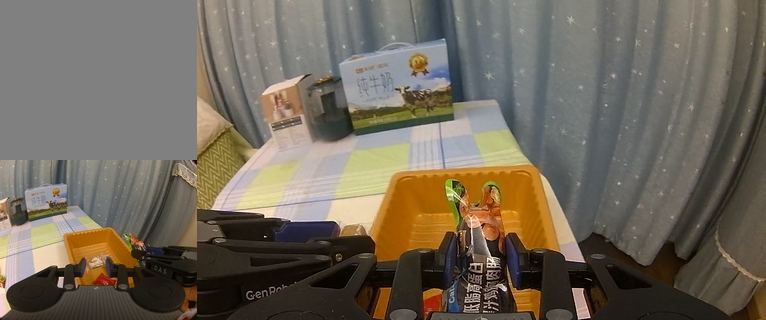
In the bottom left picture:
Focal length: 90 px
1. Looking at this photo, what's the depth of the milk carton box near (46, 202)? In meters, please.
0.488
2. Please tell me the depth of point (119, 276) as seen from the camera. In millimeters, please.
75
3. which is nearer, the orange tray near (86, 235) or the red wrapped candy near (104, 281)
red wrapped candy
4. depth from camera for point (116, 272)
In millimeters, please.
97
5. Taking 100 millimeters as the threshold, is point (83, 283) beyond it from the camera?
Yes.
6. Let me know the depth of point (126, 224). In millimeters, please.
1112
